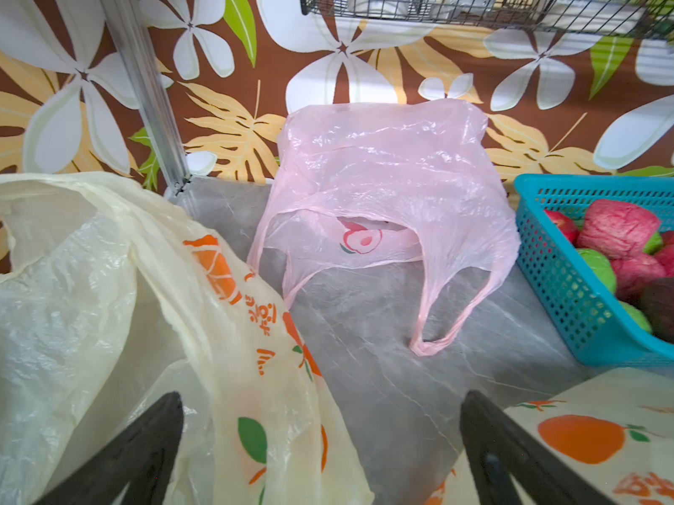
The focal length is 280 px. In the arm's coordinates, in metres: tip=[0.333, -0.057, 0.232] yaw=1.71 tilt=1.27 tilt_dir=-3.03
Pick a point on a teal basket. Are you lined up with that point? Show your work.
Teal basket: pixel (604, 337)
Going straight down, the gripper lands at: (303, 488)
Error right in the image ≈ 0.310 m
Error up in the image ≈ 0.116 m
Image right, in the arm's axes = (cos(yaw), sin(yaw)) = (cos(1.71), sin(1.71)) = (-0.139, 0.990)
Image up, in the arm's axes = (-sin(yaw), cos(yaw)) = (-0.990, -0.139)
Move = error right × image right + error up × image up = 0.310 × (-0.139, 0.990) + 0.116 × (-0.990, -0.139) = (-0.158, 0.291) m
Goal = tip + move = (0.333, -0.057) + (-0.158, 0.291) = (0.175, 0.234) m
Length of the move = √((-0.158)² + 0.291²) = 0.331 m
Lined up (within 0.02 m)? 0.331 ≥ 0.02, so no
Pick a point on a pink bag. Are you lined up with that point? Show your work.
Pink bag: pixel (387, 190)
Going straight down, the gripper lands at: (303, 488)
Error right in the image ≈ 0.103 m
Error up in the image ≈ 0.296 m
Image right, in the arm's axes = (cos(yaw), sin(yaw)) = (cos(1.71), sin(1.71)) = (-0.139, 0.990)
Image up, in the arm's axes = (-sin(yaw), cos(yaw)) = (-0.990, -0.139)
Move = error right × image right + error up × image up = 0.103 × (-0.139, 0.990) + 0.296 × (-0.990, -0.139) = (-0.307, 0.061) m
Goal = tip + move = (0.333, -0.057) + (-0.307, 0.061) = (0.026, 0.004) m
Length of the move = √((-0.307)² + 0.061²) = 0.313 m
Lined up (within 0.02 m)? 0.313 ≥ 0.02, so no
